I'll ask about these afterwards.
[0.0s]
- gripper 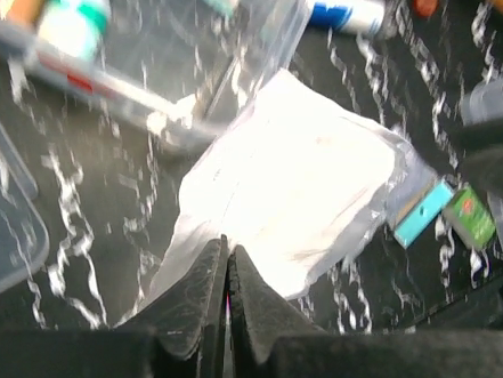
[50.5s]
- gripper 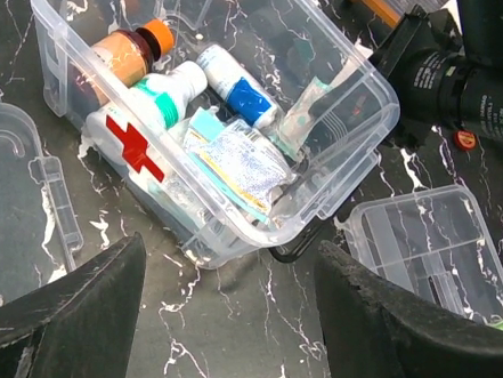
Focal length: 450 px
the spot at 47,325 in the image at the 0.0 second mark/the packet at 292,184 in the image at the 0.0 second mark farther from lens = the spot at 47,325 in the image at the 0.0 second mark
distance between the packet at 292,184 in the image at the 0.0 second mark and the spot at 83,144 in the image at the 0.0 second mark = 0.265 metres
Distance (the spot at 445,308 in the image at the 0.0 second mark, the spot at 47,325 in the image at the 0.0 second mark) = 0.396 metres
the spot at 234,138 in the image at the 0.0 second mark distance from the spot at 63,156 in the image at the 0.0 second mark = 0.266 metres
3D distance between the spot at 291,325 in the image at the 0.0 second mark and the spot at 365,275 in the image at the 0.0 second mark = 0.390 metres
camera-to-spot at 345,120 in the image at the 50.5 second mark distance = 0.365 metres
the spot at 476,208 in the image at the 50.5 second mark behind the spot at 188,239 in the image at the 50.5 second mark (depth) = 0.119 metres
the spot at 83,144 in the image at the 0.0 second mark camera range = 0.359 metres
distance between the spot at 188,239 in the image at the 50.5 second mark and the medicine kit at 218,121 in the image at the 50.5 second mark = 0.104 metres
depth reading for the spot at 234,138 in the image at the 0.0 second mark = 0.132 metres
